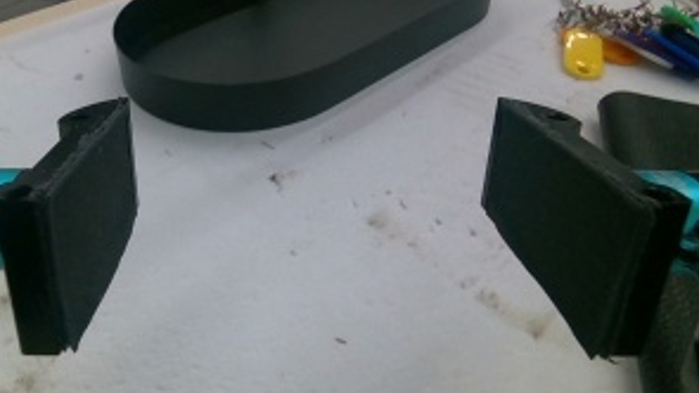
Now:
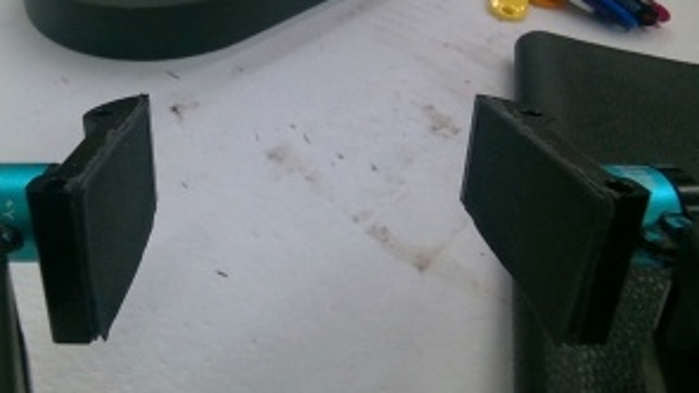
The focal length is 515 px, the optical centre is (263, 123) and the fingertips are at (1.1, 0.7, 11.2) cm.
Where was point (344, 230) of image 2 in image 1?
[453, 297]
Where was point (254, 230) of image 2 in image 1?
[366, 297]
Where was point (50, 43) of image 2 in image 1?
[150, 117]
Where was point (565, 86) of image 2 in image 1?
[654, 146]
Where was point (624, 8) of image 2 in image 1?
out of view
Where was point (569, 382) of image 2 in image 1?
out of view
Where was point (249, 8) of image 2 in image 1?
[333, 77]
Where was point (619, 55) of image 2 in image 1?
out of view
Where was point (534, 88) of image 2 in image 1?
[623, 148]
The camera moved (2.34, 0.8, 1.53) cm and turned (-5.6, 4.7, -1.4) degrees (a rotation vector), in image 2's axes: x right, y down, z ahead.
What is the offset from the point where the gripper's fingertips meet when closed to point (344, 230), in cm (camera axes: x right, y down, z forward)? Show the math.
Match in image 1: (453, 297)
Lens distortion: small
Without the rotation = (453, 297) rotated by (5.6, -4.7, 1.4) degrees = (398, 243)
Disparity in x = 398 − 344 = 54 px
Pixels from centre = 398 − 263 = 135 px
Depth = (focal length × move right − pixels from centre × move ahead) / disparity = (515 × 2.34 − 135 × 1.53) / 54 = (1205.1 − 206.55) / 54 = 998.55 / 54 = 18.5 cm
Right of the camera = (x − centre x) × depth / focal length = (344 − 263) × 18.5 / 515 = 2.9 cm
Down from the camera = (y − centre y) × depth / focal length = (230 − 123) × 18.5 / 515 = 3.8 cm
Offset = (right, down, depth) − fingertips = (2.9, 3.8, 18.5) − (1.1, 0.7, 11.2) = (1.8, 3.1, 7.3) cm
Between the fingers? no
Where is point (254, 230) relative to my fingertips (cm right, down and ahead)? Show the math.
Match in image 1: (366, 297)
Lens distortion: small
Without the rotation = (366, 297) rotated by (5.6, -4.7, 1.4) degrees = (317, 243)
Disparity in x = 317 − 254 = 63 px
Pixels from centre = 317 − 263 = 54 px
Depth = (focal length × move right − pixels from centre × move ahead) / disparity = (515 × 2.34 − 54 × 1.53) / 63 = (1205.1 − 82.62) / 63 = 1122.48 / 63 = 17.8 cm
Right of the camera = (x − centre x) × depth / focal length = (254 − 263) × 17.8 / 515 = -0.3 cm
Down from the camera = (y − centre y) × depth / focal length = (230 − 123) × 17.8 / 515 = 3.7 cm
Offset = (right, down, depth) − fingertips = (-0.3, 3.7, 17.8) − (1.1, 0.7, 11.2) = (-1.4, 3.0, 6.6) cm
Between the fingers? no
